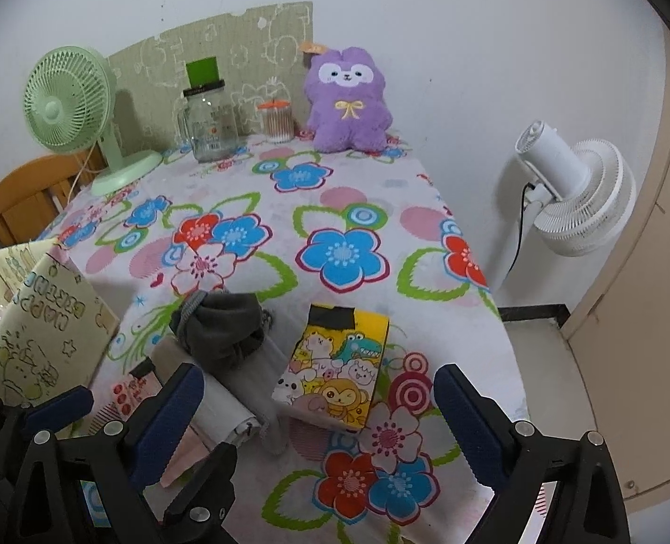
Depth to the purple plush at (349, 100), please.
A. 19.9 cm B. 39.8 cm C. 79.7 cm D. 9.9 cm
B.
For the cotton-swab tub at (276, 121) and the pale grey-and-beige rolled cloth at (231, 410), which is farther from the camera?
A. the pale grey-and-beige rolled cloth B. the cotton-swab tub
B.
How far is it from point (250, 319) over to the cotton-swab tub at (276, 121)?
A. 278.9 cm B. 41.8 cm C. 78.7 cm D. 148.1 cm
B.
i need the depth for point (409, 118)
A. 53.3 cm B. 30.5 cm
A.
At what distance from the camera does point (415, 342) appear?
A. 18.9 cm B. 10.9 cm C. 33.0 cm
A.
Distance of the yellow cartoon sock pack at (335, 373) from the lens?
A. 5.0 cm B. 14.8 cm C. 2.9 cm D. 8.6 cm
B.
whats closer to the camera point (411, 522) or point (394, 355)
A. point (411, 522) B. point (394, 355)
A.
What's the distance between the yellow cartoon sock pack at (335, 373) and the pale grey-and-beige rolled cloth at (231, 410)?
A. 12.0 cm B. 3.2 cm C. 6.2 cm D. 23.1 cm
C.
